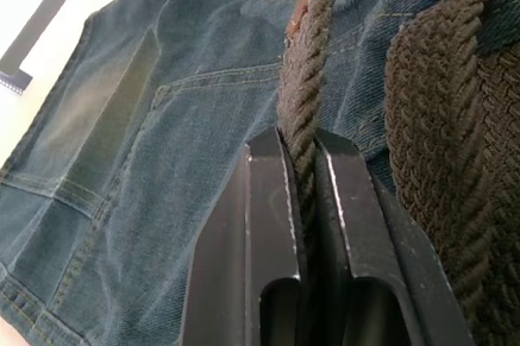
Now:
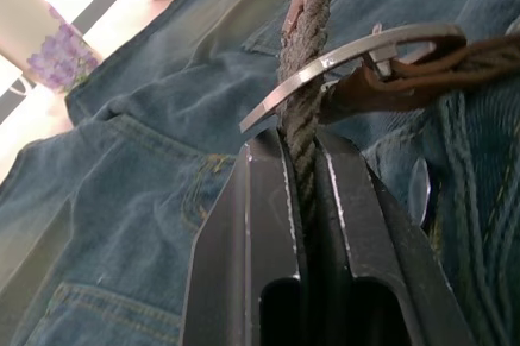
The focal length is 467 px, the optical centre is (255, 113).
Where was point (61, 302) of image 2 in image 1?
[164, 96]
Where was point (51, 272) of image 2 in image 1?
[148, 83]
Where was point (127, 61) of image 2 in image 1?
out of view
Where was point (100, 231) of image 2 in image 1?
[188, 41]
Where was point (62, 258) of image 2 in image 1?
[156, 71]
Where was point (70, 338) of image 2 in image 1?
[181, 113]
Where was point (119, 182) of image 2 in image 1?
[197, 2]
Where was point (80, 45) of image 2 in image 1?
out of view
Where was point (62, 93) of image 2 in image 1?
out of view
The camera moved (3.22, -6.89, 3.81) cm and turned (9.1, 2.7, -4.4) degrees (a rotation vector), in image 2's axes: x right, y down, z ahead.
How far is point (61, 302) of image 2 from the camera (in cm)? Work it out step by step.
In image 1: (164, 96)
Lens distortion: small
Corrected for the turn = (164, 96) rotated by (-9.1, -2.7, 4.4) degrees = (139, 163)
Shift in y = 163 − 302 = -139 px
Pixels from centre = 163 − 113 = 50 px
Depth = (focal length × move down − pixels from centre × move ahead) / shift = (467 × (-6.89) − 50 × 3.81) / (-139) = (-3217.63 − 190.5) / (-139) = -3408.13 / (-139) = 24.5 cm
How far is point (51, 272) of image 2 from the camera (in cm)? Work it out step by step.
In image 1: (148, 83)
Lens distortion: small
Corrected for the turn = (148, 83) rotated by (-9.1, -2.7, 4.4) degrees = (124, 148)
Shift in y = 148 − 272 = -124 px
Pixels from centre = 148 − 113 = 35 px
Depth = (focal length × move down − pixels from centre × move ahead) / shift = (467 × (-6.89) − 35 × 3.81) / (-124) = (-3217.63 − 133.35) / (-124) = -3350.98 / (-124) = 27.0 cm
